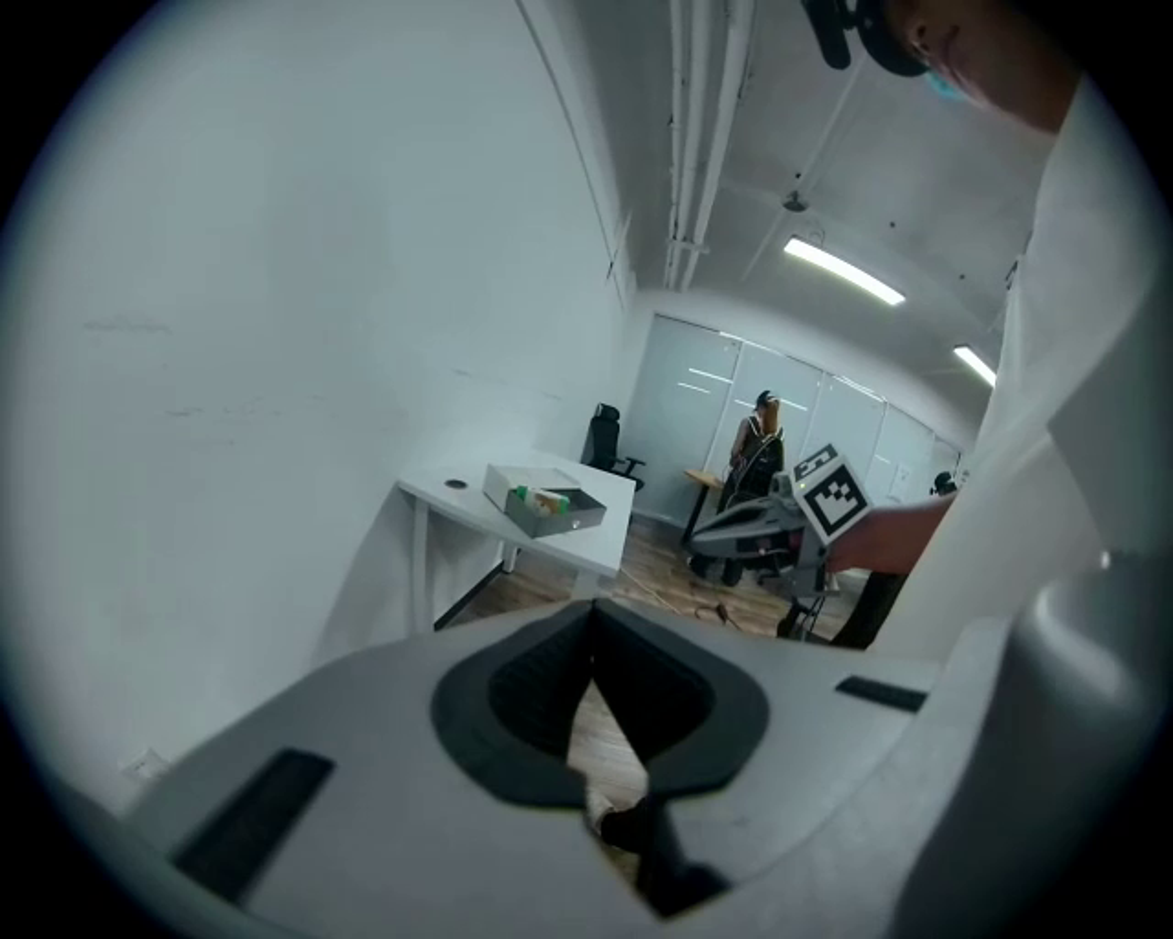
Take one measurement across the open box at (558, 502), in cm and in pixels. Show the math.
Actual span ≈ 29.8 cm
Edges: (487, 498), (604, 506)
Apparent span = √((604 - 487)² + (506 - 498)²) = 117 px
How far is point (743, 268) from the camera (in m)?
2.41
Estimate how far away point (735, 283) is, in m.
2.49
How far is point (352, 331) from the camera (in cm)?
39.0
